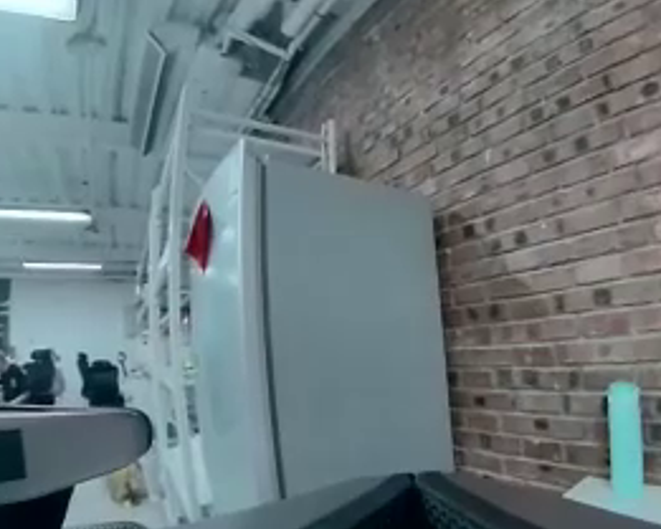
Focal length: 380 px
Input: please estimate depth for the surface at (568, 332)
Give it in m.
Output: About 0.715 m from the camera.
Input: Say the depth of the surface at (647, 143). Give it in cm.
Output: 57.7 cm, roughly.
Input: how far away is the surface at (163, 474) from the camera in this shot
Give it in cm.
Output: Looks like 185.2 cm.
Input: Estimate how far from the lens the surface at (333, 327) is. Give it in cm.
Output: Depth: 80.9 cm.
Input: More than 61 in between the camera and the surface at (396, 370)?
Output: no
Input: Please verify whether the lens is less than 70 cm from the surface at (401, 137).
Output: no
